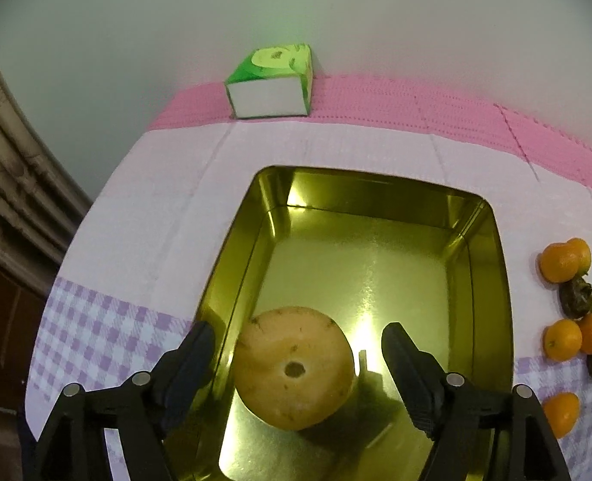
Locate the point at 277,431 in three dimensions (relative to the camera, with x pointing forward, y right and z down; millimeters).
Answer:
(134, -12, 119)

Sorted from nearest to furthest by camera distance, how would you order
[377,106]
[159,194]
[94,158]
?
[159,194] < [377,106] < [94,158]

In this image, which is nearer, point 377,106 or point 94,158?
point 377,106

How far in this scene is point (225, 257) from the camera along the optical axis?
0.154 metres

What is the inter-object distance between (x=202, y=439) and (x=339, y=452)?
90mm

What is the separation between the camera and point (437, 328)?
158 millimetres

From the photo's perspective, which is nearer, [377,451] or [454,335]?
[377,451]

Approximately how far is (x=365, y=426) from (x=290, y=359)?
78mm

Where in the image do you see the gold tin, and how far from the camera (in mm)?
(485, 263), 151 mm

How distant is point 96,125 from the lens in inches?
19.62

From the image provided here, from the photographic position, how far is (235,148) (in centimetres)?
28.2

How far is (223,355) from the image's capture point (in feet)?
0.534

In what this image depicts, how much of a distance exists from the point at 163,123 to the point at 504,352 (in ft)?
1.568

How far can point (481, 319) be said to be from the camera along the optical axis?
14.4 cm

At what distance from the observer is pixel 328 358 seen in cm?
11.3

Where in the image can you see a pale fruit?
(293, 367)

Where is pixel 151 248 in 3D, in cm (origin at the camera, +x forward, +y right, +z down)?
(21.8, -13.4, 0.6)

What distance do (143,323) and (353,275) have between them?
169mm

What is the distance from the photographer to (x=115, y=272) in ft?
0.689
